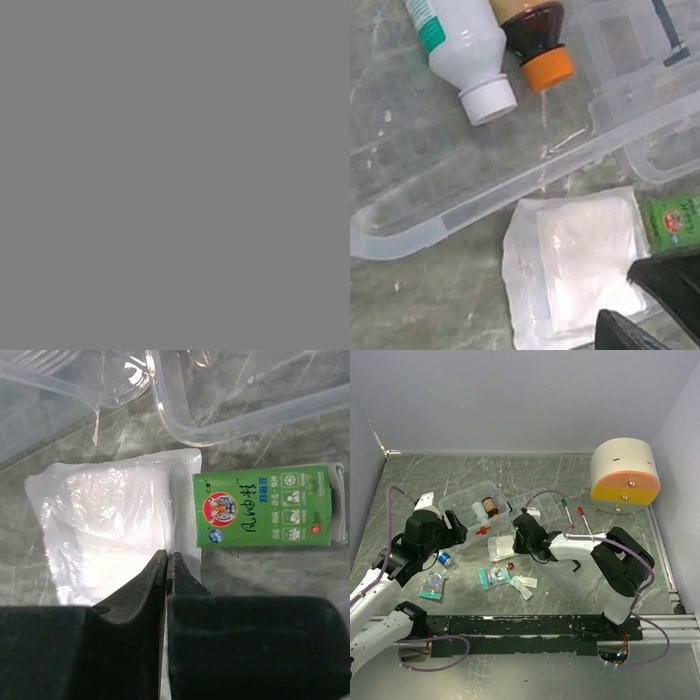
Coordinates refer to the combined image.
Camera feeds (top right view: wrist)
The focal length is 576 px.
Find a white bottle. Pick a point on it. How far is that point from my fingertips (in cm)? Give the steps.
Where the fingertips would meet: at (495, 325), depth: about 14.9 cm
White bottle: at (450, 21), depth: about 30.5 cm
Ahead = object depth - fingertip depth = 30.5 - 14.9 = 15.6 cm
Right of the fingertips: about -2.3 cm
Down from the fingertips: about -14.2 cm
Total distance = sqrt(ahead^2 + right^2 + down^2) = sqrt(15.6^2 + (-2.3)^2 + (-14.2)^2) = 21.2 cm
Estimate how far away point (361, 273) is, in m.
0.316
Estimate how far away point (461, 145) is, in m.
0.346
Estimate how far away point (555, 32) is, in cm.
33.6
